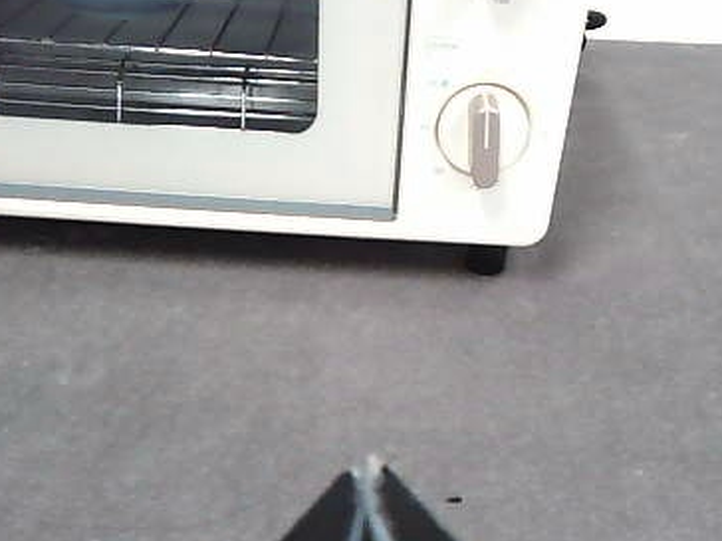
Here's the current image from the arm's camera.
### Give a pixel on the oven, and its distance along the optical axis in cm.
397,143, 36.3 cm

